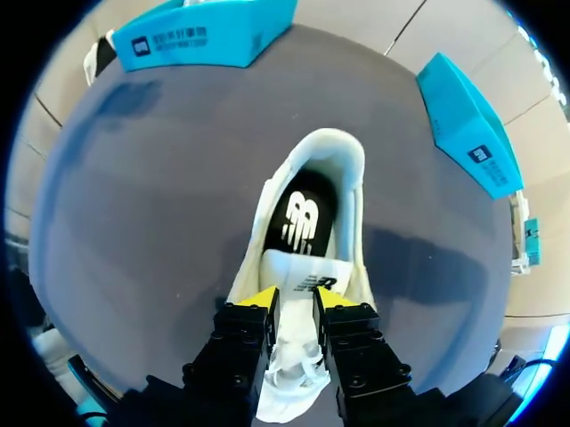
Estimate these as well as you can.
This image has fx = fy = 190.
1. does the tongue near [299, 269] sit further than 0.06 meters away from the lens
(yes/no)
Yes
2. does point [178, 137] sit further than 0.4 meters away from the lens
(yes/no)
No
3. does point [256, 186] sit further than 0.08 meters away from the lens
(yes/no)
Yes
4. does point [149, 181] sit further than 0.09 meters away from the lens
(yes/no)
Yes
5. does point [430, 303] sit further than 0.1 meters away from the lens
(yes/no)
Yes
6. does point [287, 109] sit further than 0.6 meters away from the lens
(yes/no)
No
